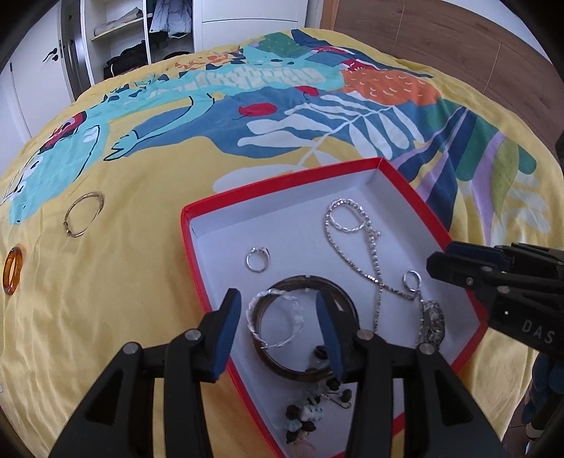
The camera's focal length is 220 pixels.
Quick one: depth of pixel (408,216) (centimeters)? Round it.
19 cm
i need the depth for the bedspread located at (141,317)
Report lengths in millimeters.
137 mm
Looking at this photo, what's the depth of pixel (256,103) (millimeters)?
321 mm
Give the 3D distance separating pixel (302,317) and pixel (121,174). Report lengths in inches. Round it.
11 in
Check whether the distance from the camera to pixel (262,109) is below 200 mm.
no
